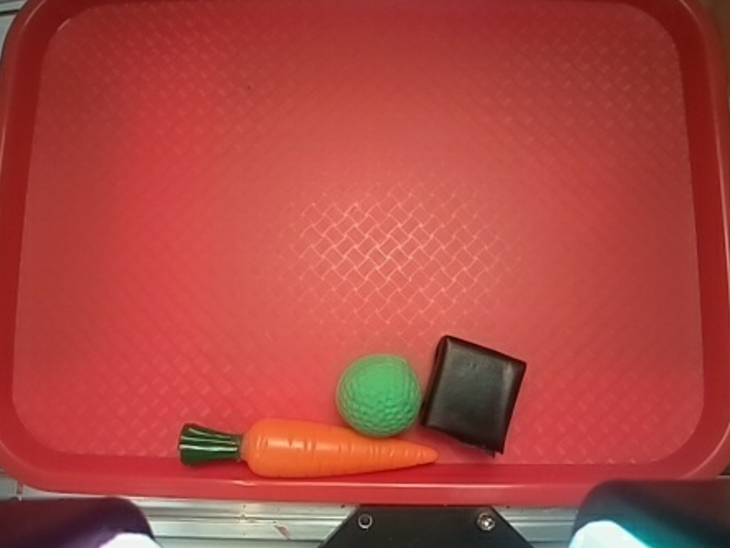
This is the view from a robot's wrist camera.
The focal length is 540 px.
Which direction, as seen by the camera, would carry the black block located at (472, 392) toward the orange toy carrot rather than away from it: left or right? Left.
Suppose something hits the black block located at (472, 392) on the side next to the orange toy carrot. Does the black block located at (472, 392) move right or left in the image? Right.
